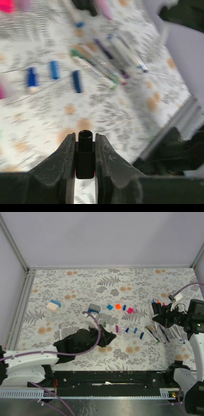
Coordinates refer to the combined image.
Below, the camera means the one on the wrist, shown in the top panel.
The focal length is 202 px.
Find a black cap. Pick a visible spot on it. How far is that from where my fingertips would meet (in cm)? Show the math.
Where the fingertips would meet: pixel (88, 139), depth ≈ 14.9 cm
Black cap: pixel (85, 158), depth ≈ 12.3 cm
Forward = object depth - fingertip depth = 12.3 - 14.9 = -2.6 cm
Right of the fingertips ≈ -0.1 cm
Down from the fingertips ≈ 0.8 cm
Straight-line distance = sqrt(forward^2 + right^2 + down^2) = sqrt((-2.6)^2 + (-0.1)^2 + 0.8^2) = 2.7 cm
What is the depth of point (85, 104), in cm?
36.5
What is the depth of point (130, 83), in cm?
46.6
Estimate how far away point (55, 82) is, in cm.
33.8
